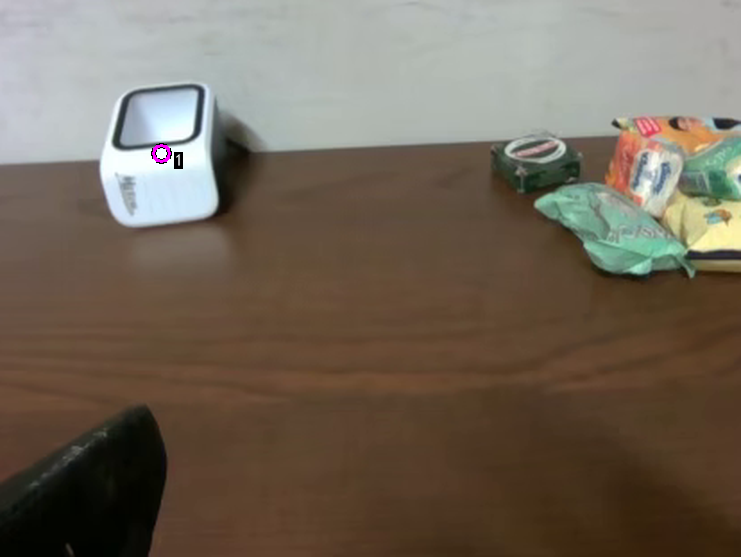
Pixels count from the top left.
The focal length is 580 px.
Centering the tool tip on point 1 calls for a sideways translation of 224 mm to the left.
